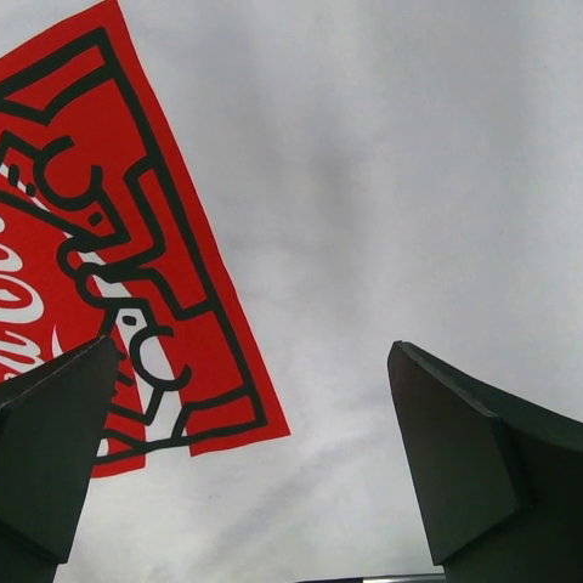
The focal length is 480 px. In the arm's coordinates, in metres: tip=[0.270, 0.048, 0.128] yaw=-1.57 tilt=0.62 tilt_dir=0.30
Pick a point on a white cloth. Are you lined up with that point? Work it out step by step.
White cloth: at (417, 170)
Going straight down, the gripper lands at: (296, 267)
Offset right in the picture ≈ 0.057 m
Offset up in the picture ≈ 0.052 m
Picture right, in the arm's axes = (cos(yaw), sin(yaw)) = (cos(-1.57), sin(-1.57)) = (0.001, -1.000)
Picture up, in the arm's axes = (-sin(yaw), cos(yaw)) = (1.000, 0.001)
Move = offset right × picture right + offset up × picture up = 0.057 × (0.001, -1.000) + 0.052 × (1.000, 0.001) = (0.052, -0.057) m
Target = tip + move = (0.270, 0.048) + (0.052, -0.057) = (0.322, -0.009) m
Distance to move = √(0.052² + (-0.057)²) = 0.077 m
Lined up (within 0.02 m)? 0.077 ≥ 0.02, so no
